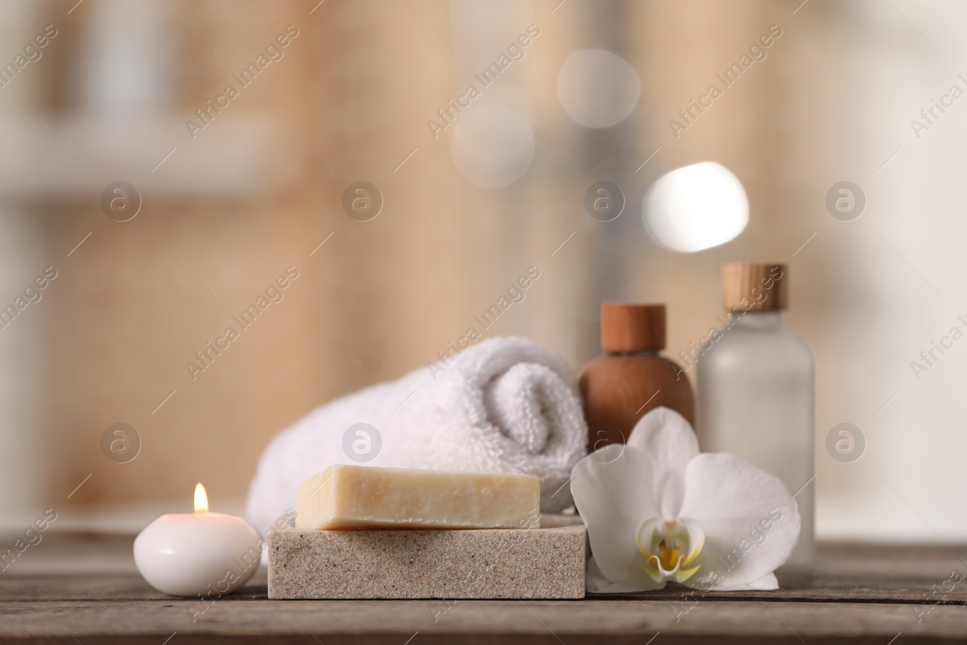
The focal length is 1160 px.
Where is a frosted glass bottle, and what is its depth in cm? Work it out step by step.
Pixel: (762, 391)
Edges: (736, 266), (797, 570)
Span in pixels = sqrt((797 - 736)^2 + (570 - 266)^2) = 310 px
True span: about 13.6 cm
Depth = focal length * true span / span in pixels = 1160 * 13.6 / 310 = 50.9 cm
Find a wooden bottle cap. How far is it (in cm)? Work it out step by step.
Pixel: (633, 327)
Edges: (602, 326), (665, 328)
Span in pixels = sqrt((665 - 602)^2 + (328 - 326)^2) = 63 px
True span: about 2.8 cm
Depth = focal length * true span / span in pixels = 1160 * 2.8 / 63 = 51.6 cm
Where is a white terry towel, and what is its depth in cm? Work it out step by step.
Pixel: (441, 425)
Edges: (258, 462), (580, 398)
Span in pixels = sqrt((580 - 258)^2 + (462 - 398)^2) = 328 px
True span: about 14.1 cm
Depth = focal length * true span / span in pixels = 1160 * 14.1 / 328 = 49.9 cm
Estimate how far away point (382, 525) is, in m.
0.428
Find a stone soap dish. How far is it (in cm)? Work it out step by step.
Pixel: (431, 562)
Edges: (269, 565), (585, 559)
Span in pixels = sqrt((585 - 269)^2 + (565 - 559)^2) = 316 px
True span: about 11.8 cm
Depth = focal length * true span / span in pixels = 1160 * 11.8 / 316 = 43.3 cm
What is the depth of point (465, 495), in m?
0.435
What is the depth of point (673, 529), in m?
0.467
